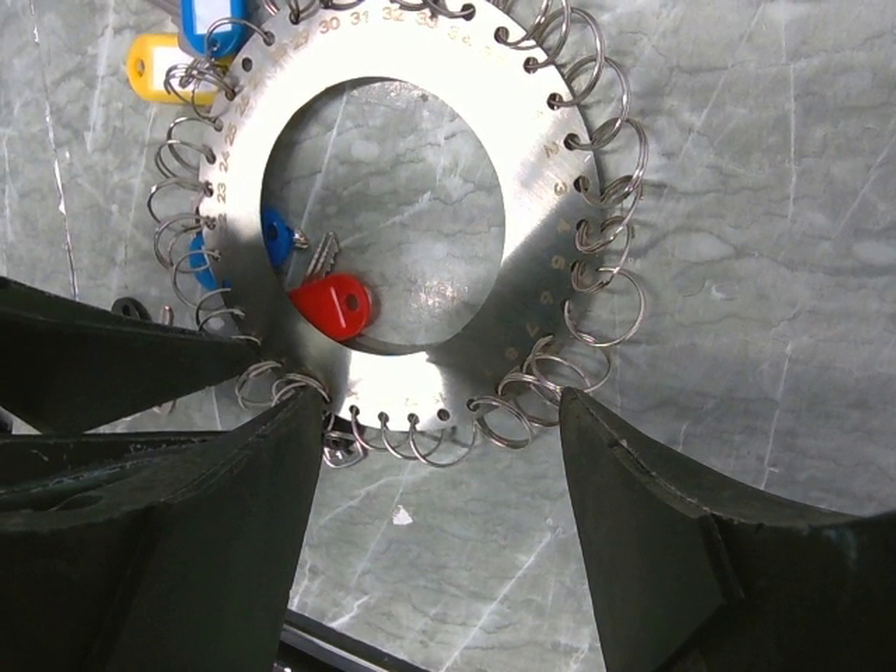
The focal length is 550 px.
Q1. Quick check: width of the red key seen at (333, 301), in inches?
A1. About 0.9 in.

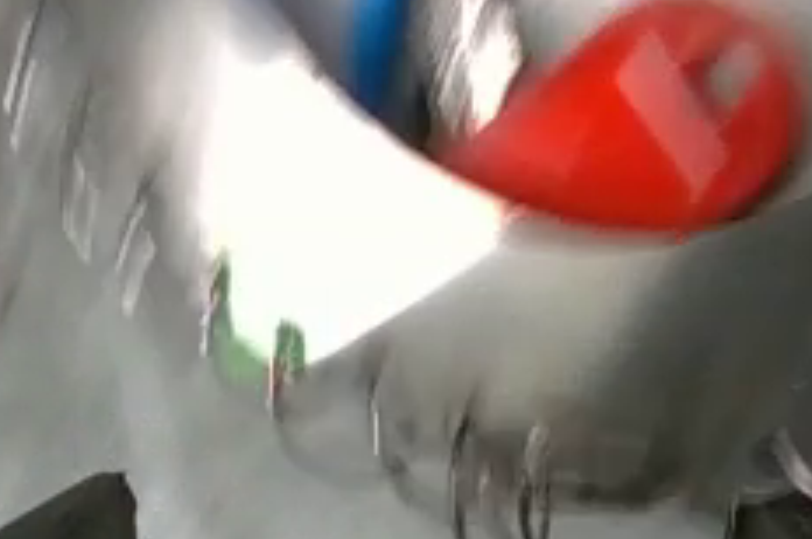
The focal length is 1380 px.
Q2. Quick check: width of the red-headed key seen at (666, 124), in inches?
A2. About 1.2 in.

